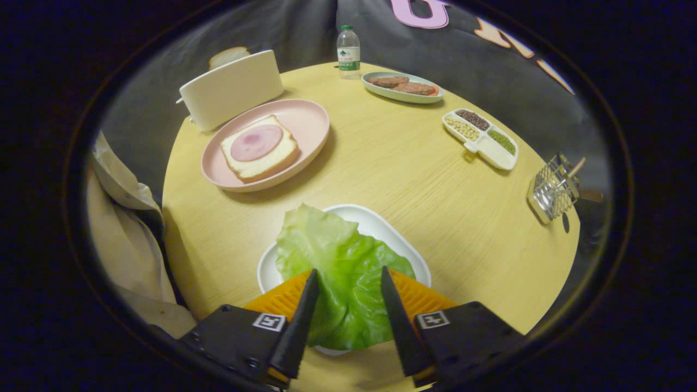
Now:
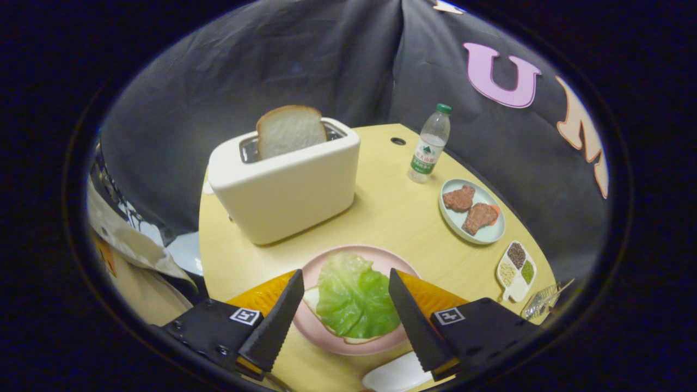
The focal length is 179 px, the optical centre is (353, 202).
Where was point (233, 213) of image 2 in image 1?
[196, 105]
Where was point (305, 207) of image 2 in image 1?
[241, 94]
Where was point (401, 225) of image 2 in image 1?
[325, 100]
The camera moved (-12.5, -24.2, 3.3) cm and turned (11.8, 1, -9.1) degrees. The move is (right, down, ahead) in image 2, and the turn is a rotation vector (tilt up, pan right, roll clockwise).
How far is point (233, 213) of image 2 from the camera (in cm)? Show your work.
Same point in image 1: (196, 105)
Lens distortion: too large to triangulate
Depth by eye ≈ 19.2 cm
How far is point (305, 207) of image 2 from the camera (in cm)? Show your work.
Same point in image 1: (241, 94)
Lens distortion: too large to triangulate
Depth by eye ≈ 25.7 cm
